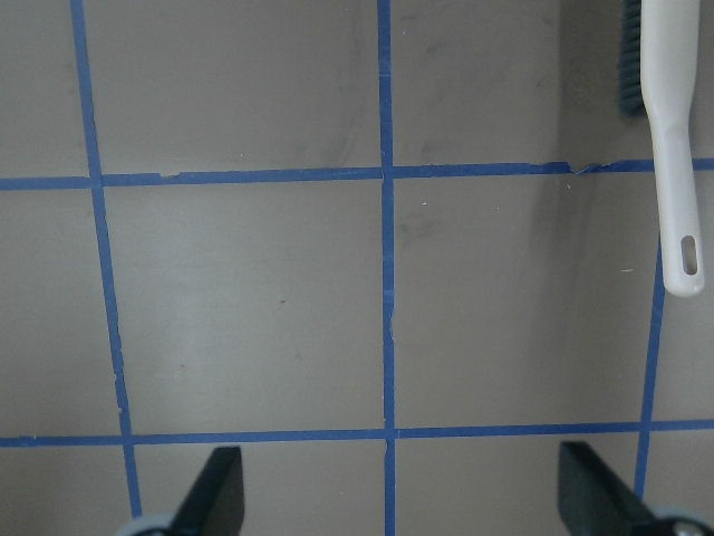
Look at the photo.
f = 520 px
> Give me the depth of the spot at pixel (x=661, y=78).
A. 8.0 centimetres B. 78.8 centimetres C. 17.1 centimetres D. 36.7 centimetres
D
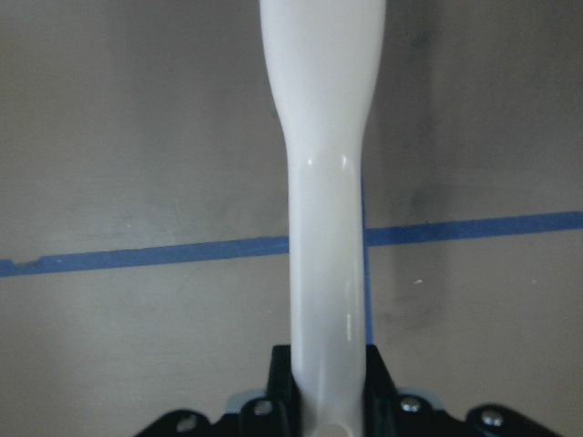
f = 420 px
> Give me the depth of the spot at pixel (x=179, y=137).
A. 12.9 centimetres B. 60.5 centimetres C. 21.6 centimetres D. 36.2 centimetres
C
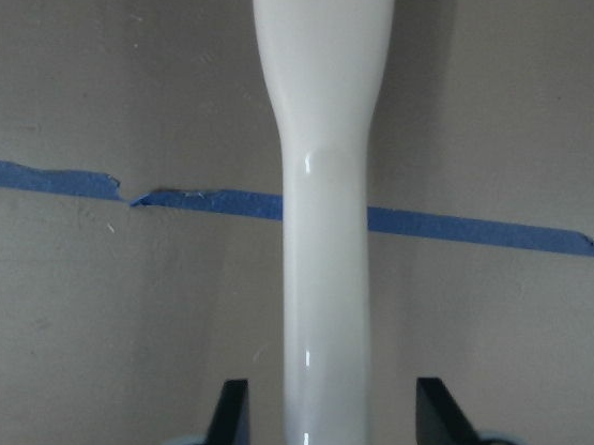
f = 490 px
> Give me the depth of the spot at pixel (x=214, y=203).
A. 19.2 centimetres B. 12.4 centimetres
A
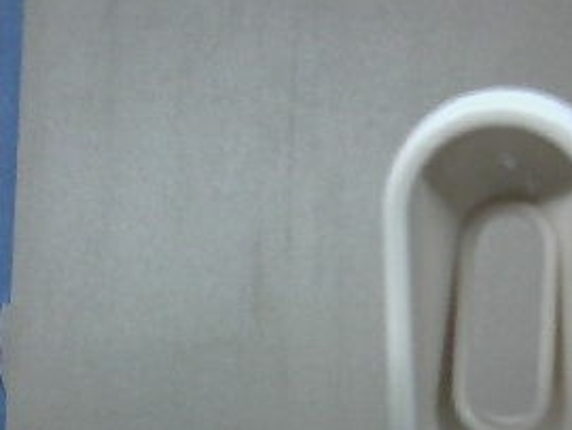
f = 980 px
> Give me the depth of the spot at pixel (x=409, y=39).
A. 25.3 centimetres B. 11.8 centimetres
A
